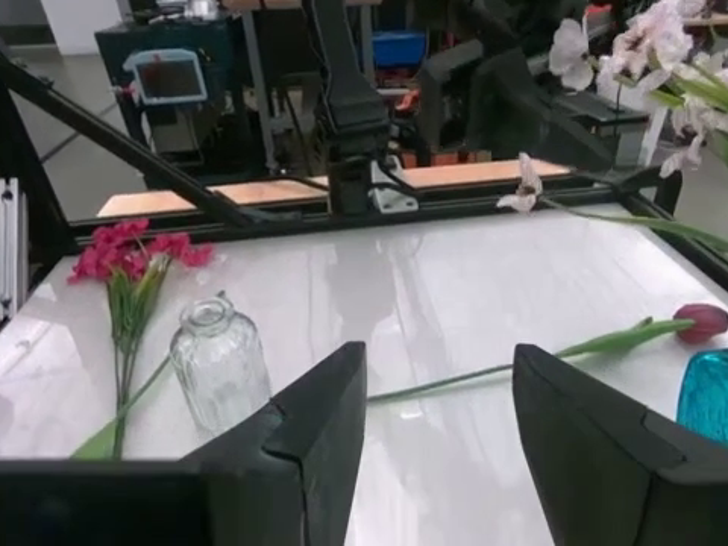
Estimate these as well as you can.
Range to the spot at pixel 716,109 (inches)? about 7.8 inches
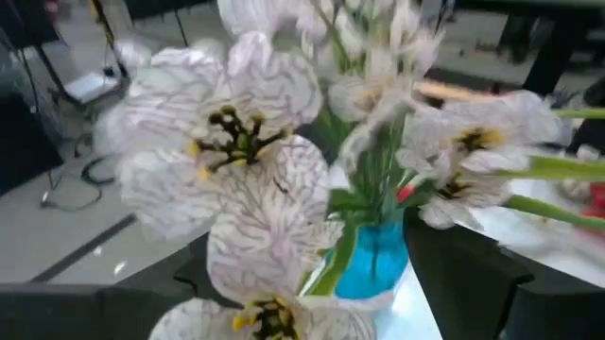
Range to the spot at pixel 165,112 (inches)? about 2.8 inches
